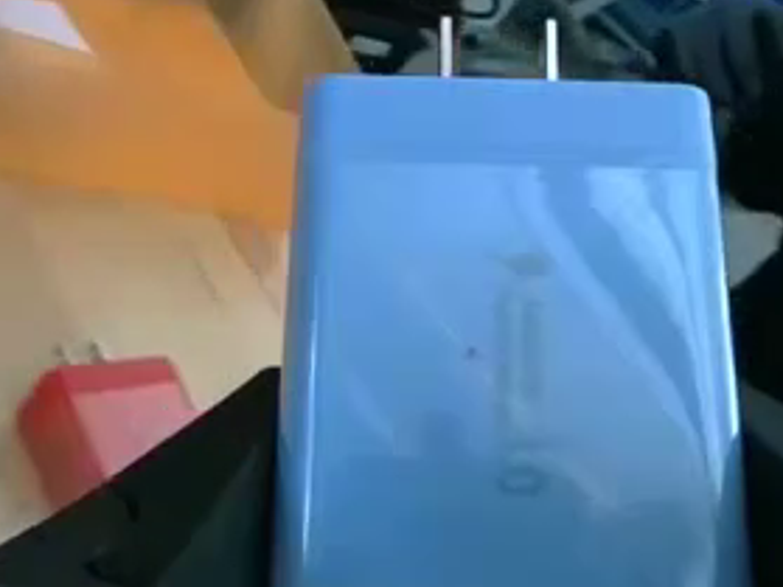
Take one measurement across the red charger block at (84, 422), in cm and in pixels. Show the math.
Physical size ≈ 4.9 cm
Edges: (29, 452), (175, 374)
Apparent size = √((175 − 29)² + (452 − 374)²) = 166 px
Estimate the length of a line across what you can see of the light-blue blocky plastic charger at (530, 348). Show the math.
Physical size ≈ 4.3 cm
Edges: (287, 341), (730, 354)
Apparent size = √((730 − 287)² + (354 − 341)²) = 443 px
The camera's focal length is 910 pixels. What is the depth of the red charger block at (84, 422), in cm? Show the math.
Depth = focal length × physical size ÷ apparent size = 910 × 4.9 ÷ 166 = 26.9 cm
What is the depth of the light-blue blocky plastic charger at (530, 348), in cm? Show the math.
Depth = focal length × physical size ÷ apparent size = 910 × 4.3 ÷ 443 = 8.8 cm
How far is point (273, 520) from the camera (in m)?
0.09
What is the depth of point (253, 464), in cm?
8.1
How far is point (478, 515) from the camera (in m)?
0.08
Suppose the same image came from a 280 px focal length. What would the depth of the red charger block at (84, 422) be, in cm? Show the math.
Depth = focal length × physical size ÷ apparent size = 280 × 4.9 ÷ 166 = 8.3 cm
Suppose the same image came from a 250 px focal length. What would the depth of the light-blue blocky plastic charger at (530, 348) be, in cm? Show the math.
Depth = focal length × physical size ÷ apparent size = 250 × 4.3 ÷ 443 = 2.4 cm
